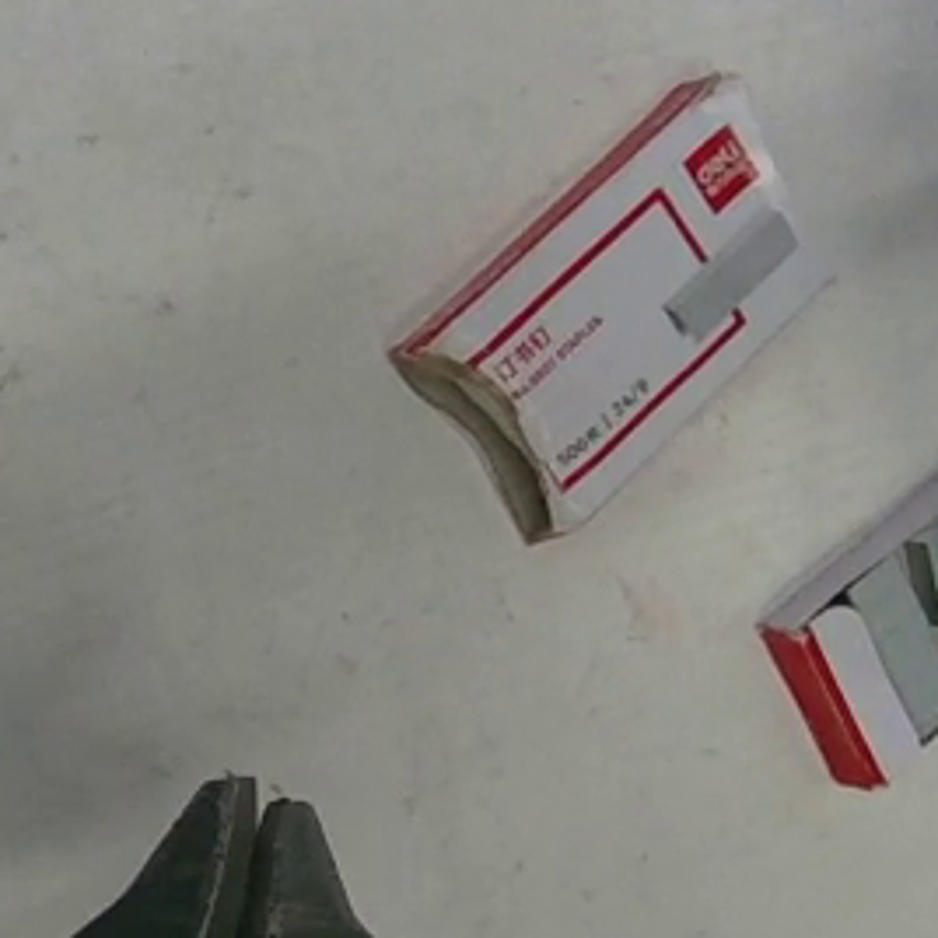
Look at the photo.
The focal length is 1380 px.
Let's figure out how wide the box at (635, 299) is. Width-wise, the box at (635, 299) comes in at 40 millimeters.
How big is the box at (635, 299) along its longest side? The estimated length of the box at (635, 299) is 64 millimeters.
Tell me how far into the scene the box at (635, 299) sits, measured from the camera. From the lens, the box at (635, 299) is about 212 millimeters away.
